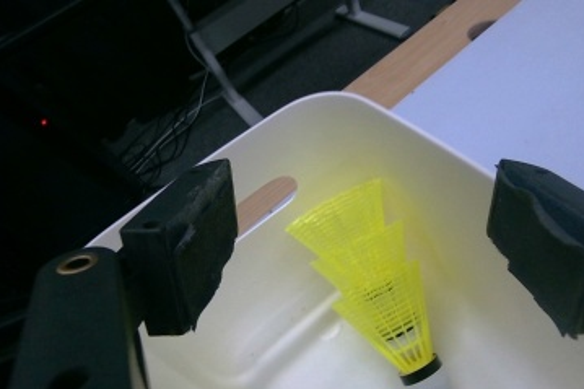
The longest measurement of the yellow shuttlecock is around 11.2 centimeters.
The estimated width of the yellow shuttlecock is 5.9 centimeters.
